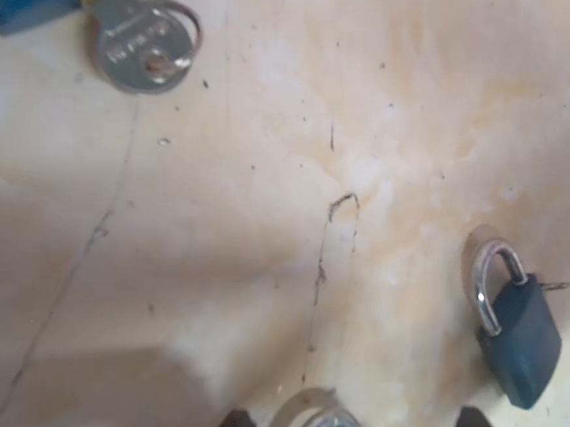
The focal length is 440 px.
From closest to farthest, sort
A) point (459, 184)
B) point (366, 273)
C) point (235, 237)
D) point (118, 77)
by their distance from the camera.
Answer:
point (118, 77) < point (235, 237) < point (366, 273) < point (459, 184)

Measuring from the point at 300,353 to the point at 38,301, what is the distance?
0.208ft

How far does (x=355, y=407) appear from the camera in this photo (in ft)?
0.442

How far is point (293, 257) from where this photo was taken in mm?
124

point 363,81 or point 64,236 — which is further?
point 363,81

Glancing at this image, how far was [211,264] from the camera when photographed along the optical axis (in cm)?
11.2

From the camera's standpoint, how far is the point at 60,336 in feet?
0.318

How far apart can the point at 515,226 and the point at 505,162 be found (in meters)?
0.027

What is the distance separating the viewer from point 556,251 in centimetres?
20.1

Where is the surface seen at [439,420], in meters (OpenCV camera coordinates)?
(0.056, 0.069, 0.153)

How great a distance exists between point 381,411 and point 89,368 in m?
0.086

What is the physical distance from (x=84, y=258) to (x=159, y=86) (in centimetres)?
3.7

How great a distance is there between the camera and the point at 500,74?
0.179 meters

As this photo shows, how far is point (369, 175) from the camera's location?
139 mm

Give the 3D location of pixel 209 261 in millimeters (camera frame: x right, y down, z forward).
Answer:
(-17, 11, 112)

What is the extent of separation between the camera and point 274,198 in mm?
121

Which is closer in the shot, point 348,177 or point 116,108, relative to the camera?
point 116,108

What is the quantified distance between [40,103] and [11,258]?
2.9 centimetres

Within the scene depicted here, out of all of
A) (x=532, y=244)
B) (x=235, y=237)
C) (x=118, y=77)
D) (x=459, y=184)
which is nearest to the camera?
(x=118, y=77)

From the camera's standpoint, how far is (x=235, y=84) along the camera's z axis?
11.6cm

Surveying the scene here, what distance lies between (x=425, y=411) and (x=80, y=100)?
13.5 centimetres

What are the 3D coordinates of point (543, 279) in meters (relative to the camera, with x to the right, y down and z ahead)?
(0.123, 0.030, 0.194)
